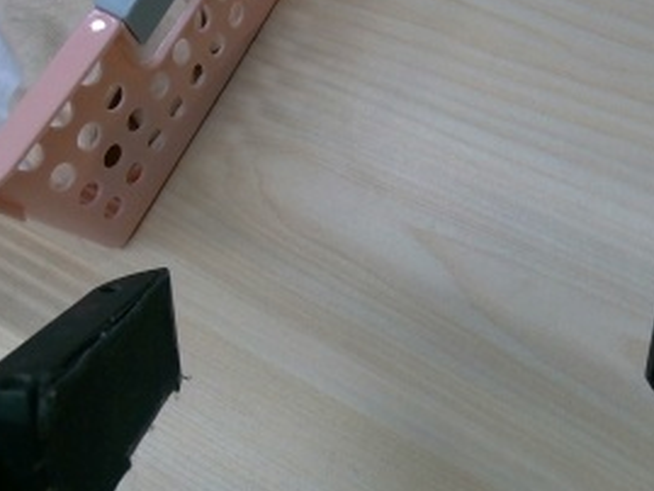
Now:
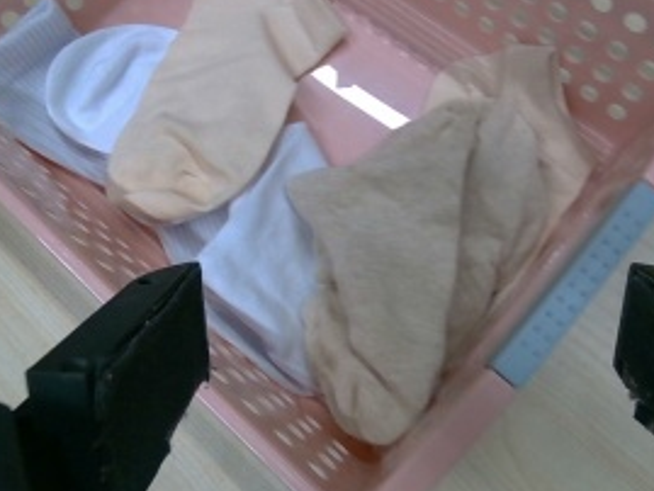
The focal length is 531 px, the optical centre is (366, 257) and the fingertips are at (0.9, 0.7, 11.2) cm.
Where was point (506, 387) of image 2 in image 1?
[113, 22]
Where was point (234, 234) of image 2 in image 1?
out of view
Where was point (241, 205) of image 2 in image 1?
out of view
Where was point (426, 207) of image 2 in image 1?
out of view
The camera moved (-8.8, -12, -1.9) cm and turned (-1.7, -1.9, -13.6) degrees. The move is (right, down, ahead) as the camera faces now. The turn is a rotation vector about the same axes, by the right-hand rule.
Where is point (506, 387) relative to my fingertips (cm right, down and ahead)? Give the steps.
Match in image 1: (113, 22)
Lens distortion: small
Corrected for the turn = (113, 22) rotated by (1.7, 1.9, 13.6) degrees = (194, -45)
Parallax in y = -45 - 387 = -432 px
Pixels from centre = -45 - 257 = -302 px
Depth = (focal length × move down - pixels from centre × move ahead) / parallax = (531 × (-12) - (-302) × (-1.9)) / (-432) = (-6372 - 573.8) / (-432) = -6945.8 / (-432) = 16.1 cm
Right of the camera = (x - centre x) × depth / focal length = (506 - 366) × 16.1 / 531 = 4.2 cm
Down from the camera = (y - centre y) × depth / focal length = (387 - 257) × 16.1 / 531 = 3.9 cm
From the fingertips = (right, down, depth) - fingertips = (4.2, 3.9, 16.1) - (0.9, 0.7, 11.2) = (3.3, 3.2, 4.9) cm
Between the fingers? no
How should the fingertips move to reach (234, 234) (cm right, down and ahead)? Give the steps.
Match in image 1: out of view, so can't triangulate
Depth by eye ≈ 22.3 cm
Right of the camera = (x - centre x) × depth / focal length = (234 - 366) × 22.3 / 531 = -5.5 cm
Down from the camera = (y - centre y) × depth / focal length = (234 - 257) × 22.3 / 531 = -1.0 cm
From the fingertips = (right, down, depth) - fingertips = (-5.5, -1.0, 22.3) - (0.9, 0.7, 11.2) = (-6.4, -1.7, 11.1) cm
Between the fingers? no
